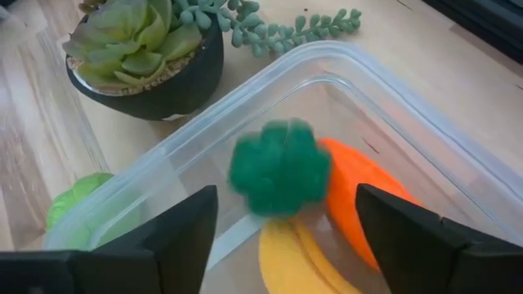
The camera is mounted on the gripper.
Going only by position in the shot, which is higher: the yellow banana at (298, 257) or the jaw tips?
the jaw tips

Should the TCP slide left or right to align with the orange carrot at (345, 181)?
right

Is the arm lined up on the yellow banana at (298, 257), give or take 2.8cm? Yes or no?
no

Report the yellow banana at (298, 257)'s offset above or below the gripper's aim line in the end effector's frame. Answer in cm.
4.1 down

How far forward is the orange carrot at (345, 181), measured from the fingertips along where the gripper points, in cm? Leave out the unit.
2.0

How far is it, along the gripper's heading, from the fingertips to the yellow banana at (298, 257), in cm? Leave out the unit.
0.9

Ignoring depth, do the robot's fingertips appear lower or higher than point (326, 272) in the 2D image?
higher

